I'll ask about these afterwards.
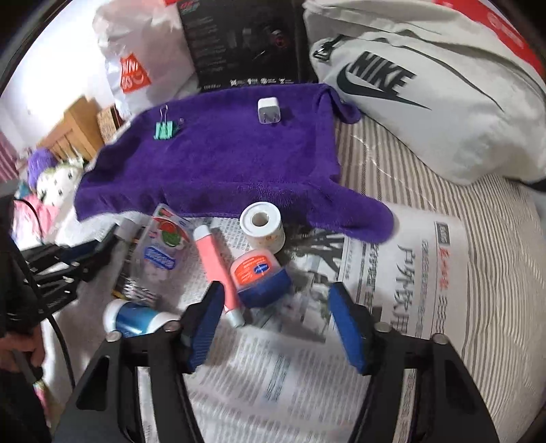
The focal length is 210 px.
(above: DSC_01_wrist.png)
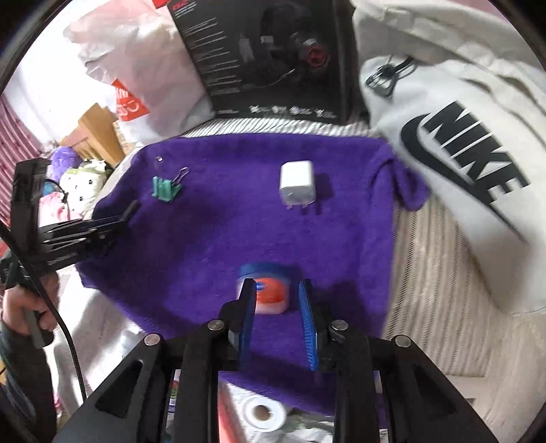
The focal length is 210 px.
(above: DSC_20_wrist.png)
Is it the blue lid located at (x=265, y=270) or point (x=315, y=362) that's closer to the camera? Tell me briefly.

Point (x=315, y=362), by the look of it.

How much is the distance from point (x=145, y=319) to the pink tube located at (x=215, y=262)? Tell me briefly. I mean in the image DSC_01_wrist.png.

Roughly 6.7cm.

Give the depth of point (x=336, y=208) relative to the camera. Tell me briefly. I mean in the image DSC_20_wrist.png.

Roughly 17.5cm.

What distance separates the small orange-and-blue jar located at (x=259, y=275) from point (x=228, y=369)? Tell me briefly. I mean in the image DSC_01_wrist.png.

Just about 7.1cm.

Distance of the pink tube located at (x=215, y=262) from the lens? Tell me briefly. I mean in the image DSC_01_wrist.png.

15.0cm, roughly.

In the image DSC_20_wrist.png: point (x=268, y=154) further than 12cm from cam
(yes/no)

Yes

